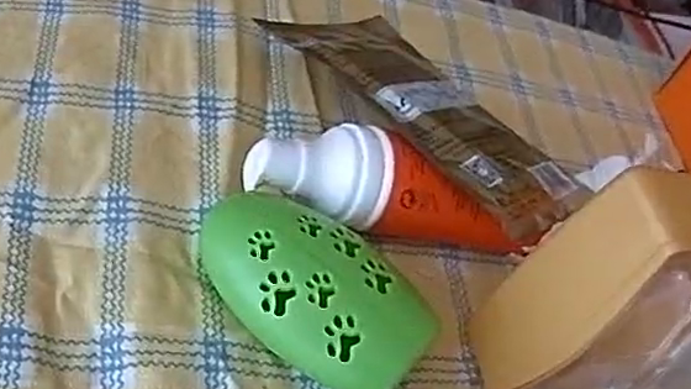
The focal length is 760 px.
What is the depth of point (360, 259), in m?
0.21
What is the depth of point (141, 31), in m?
0.27
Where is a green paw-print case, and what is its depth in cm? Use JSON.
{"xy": [304, 280], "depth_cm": 20.5}
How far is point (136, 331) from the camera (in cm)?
20.5
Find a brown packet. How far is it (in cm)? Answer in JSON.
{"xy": [517, 180], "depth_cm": 24.6}
